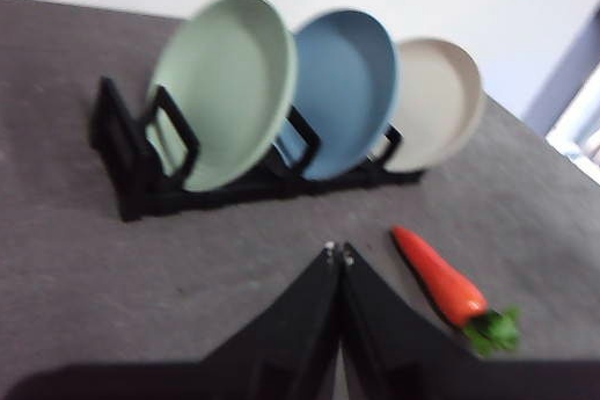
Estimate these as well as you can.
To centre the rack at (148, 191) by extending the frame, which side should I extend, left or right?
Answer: left
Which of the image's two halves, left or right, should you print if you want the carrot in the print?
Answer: right
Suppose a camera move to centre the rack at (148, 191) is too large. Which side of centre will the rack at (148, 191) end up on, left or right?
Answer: right
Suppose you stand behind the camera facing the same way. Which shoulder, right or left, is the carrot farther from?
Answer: left
